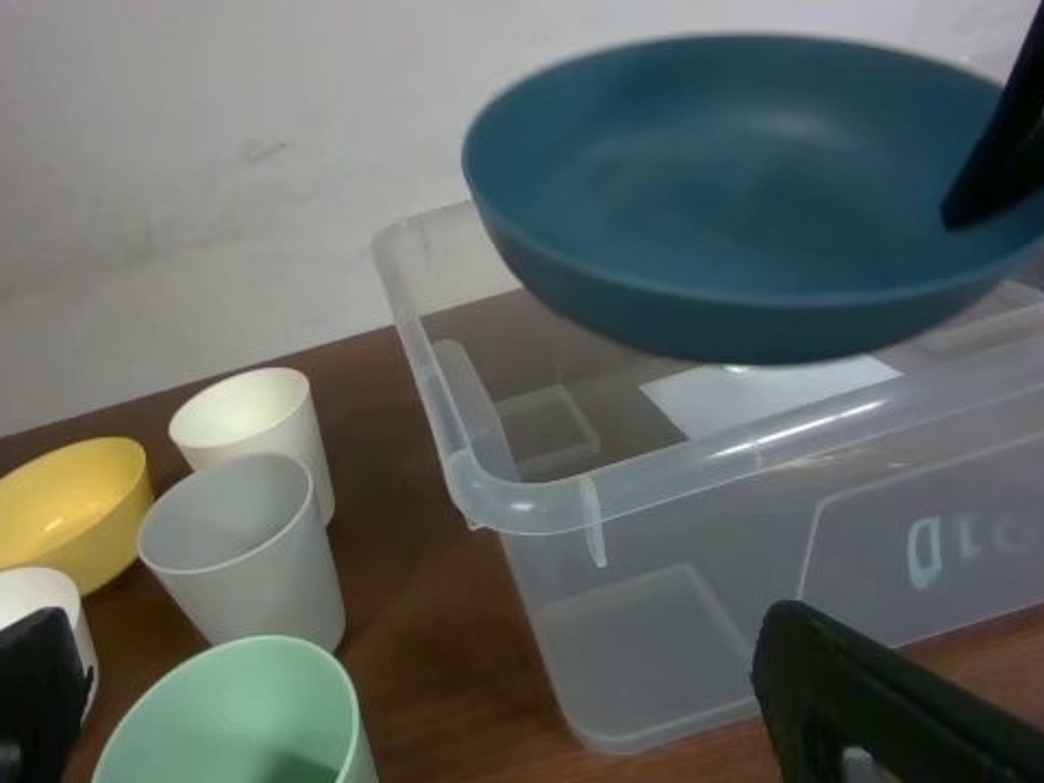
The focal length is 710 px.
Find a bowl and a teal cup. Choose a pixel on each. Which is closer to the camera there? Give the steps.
Bowl: at (59, 512), depth ≈ 46.3 cm
Teal cup: at (246, 718), depth ≈ 23.2 cm
Compare the depths: 23.2 < 46.3
Answer: teal cup
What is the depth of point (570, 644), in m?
0.219
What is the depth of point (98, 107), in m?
0.526
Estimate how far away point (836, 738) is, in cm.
8.0
